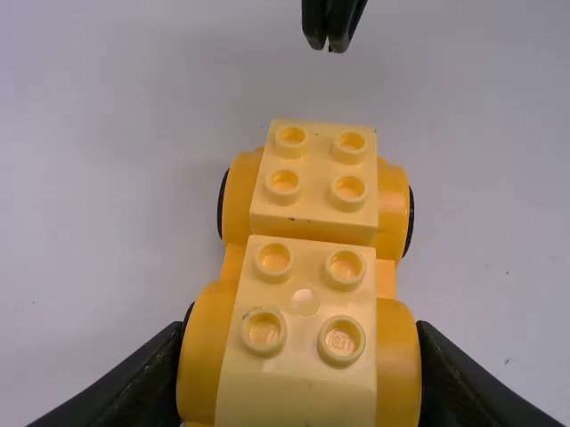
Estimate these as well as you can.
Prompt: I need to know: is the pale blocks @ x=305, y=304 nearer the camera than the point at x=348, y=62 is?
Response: yes

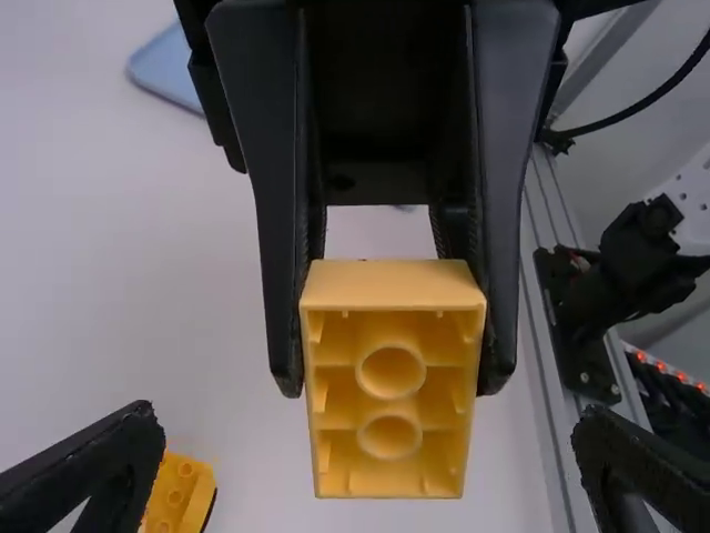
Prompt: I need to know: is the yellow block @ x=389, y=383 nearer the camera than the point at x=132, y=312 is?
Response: yes

